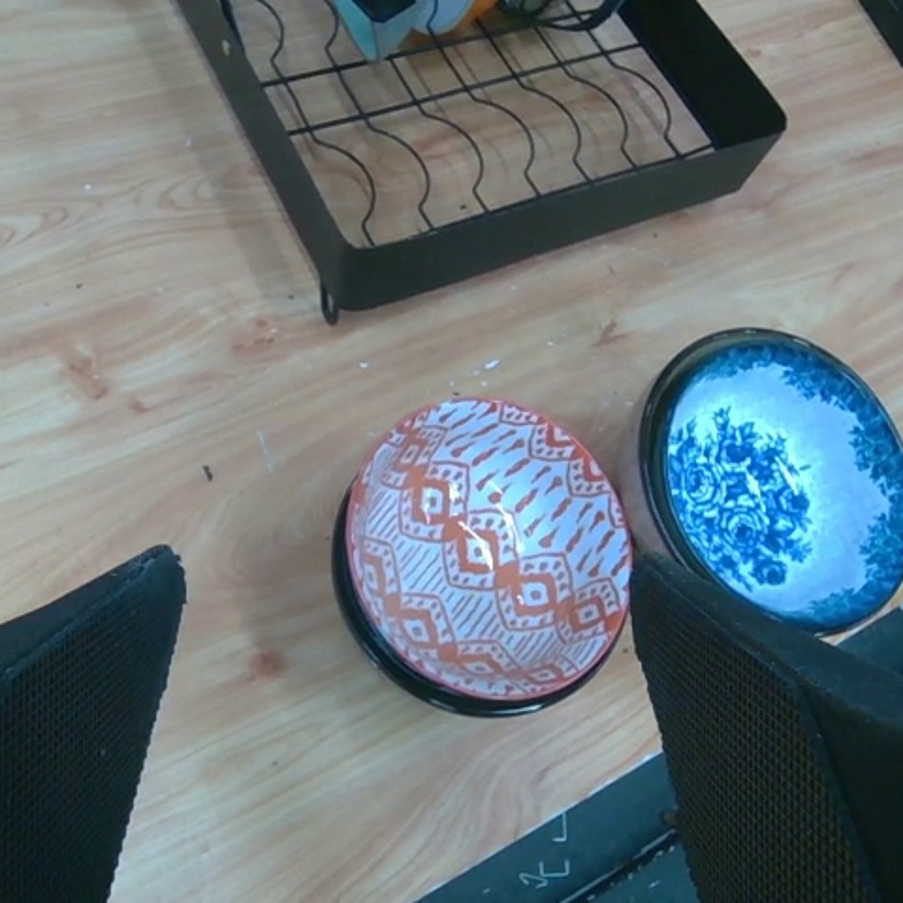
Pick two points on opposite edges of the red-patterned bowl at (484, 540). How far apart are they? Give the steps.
Real size ~ 12.1 cm
Edges: (483, 399), (483, 713)
Size in the image = 713 - 399 = 314 px
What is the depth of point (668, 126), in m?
0.52
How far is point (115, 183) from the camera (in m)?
0.45
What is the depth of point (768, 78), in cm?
58.2
